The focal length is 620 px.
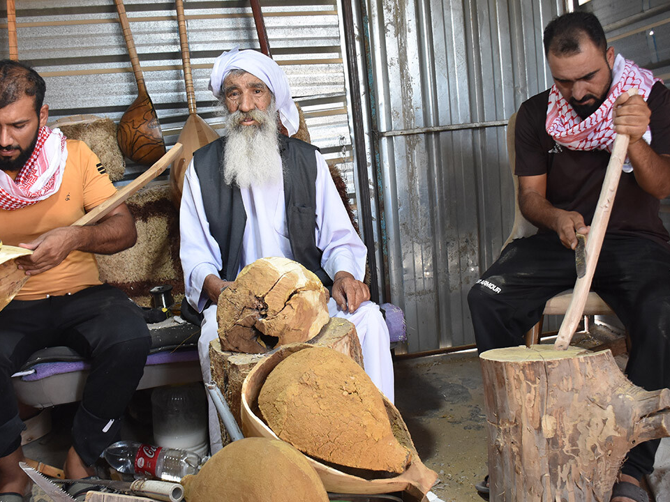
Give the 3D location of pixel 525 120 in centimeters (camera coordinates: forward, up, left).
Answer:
(316, 66, -97)

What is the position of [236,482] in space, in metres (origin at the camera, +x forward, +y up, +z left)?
(1.20, -0.45, 0.19)

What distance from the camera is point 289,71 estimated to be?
424 cm

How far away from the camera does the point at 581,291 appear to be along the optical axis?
239 centimetres

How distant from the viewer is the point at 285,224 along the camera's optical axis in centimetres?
321

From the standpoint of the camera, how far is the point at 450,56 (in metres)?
4.33

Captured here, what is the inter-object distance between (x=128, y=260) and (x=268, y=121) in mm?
1246

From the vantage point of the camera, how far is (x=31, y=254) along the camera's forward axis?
8.42ft

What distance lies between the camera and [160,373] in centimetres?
309

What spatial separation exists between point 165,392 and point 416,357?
6.63 feet

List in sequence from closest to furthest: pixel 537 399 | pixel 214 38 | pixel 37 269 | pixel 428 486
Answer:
pixel 428 486, pixel 537 399, pixel 37 269, pixel 214 38

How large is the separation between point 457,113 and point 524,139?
4.26ft

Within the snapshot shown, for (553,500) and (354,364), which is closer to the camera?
(354,364)

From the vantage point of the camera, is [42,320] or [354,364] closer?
[354,364]

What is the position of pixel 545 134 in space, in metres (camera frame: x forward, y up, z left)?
(3.10, 0.58, -1.05)

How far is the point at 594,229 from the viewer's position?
236 centimetres

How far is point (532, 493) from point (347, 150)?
2.75m

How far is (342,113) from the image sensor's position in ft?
14.2

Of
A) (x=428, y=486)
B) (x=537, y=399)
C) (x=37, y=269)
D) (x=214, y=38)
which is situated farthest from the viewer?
(x=214, y=38)

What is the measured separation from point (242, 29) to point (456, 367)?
2.74 m

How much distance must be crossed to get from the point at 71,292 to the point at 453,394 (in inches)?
90.5

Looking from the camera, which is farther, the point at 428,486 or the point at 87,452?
the point at 87,452

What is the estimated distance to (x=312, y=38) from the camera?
426cm
